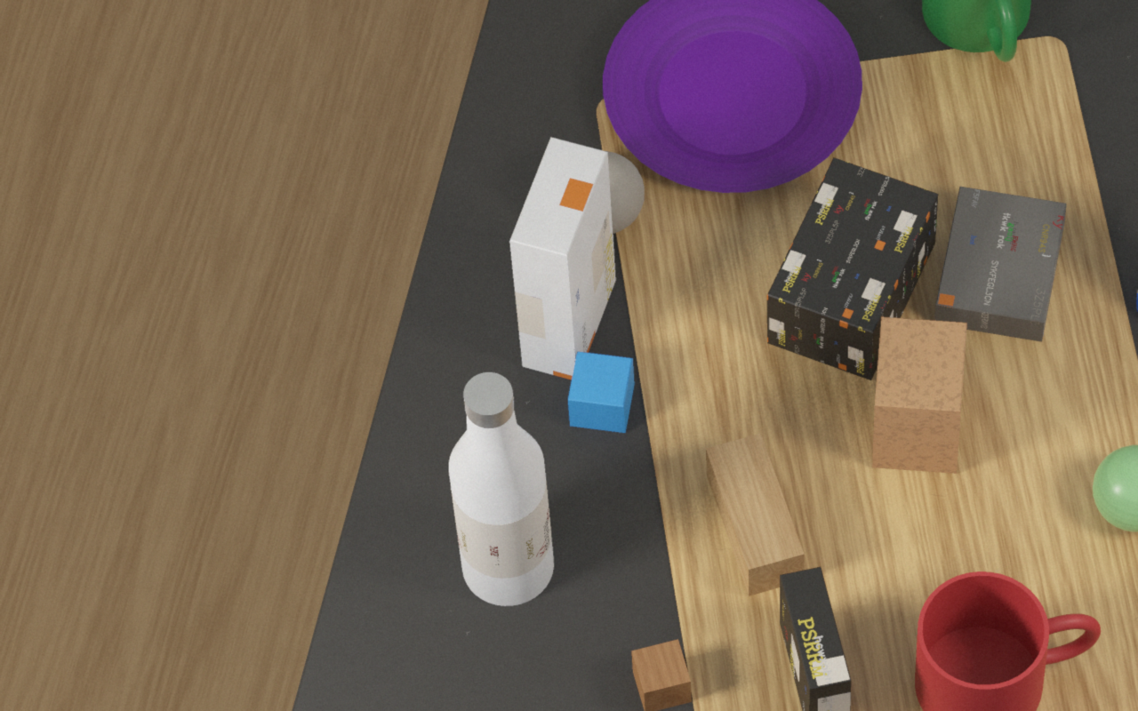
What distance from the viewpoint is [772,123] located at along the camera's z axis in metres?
3.116

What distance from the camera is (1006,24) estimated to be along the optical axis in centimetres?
306.2

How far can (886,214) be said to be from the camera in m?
3.004

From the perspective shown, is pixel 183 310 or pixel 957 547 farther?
pixel 183 310

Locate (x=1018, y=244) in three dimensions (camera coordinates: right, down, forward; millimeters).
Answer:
(301, -74, 3033)

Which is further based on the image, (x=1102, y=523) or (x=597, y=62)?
(x=597, y=62)

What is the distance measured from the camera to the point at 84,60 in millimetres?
4217

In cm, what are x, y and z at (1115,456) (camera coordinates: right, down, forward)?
(35.3, 6.5, 292.6)

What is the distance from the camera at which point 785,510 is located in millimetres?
2929

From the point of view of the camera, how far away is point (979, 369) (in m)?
3.018

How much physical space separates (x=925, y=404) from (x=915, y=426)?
0.025 meters

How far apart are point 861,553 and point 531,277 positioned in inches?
11.08

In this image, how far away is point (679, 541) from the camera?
2964mm

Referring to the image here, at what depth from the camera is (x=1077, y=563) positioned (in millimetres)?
2944

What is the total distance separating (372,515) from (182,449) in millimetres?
1047

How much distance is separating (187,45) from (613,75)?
1164 millimetres
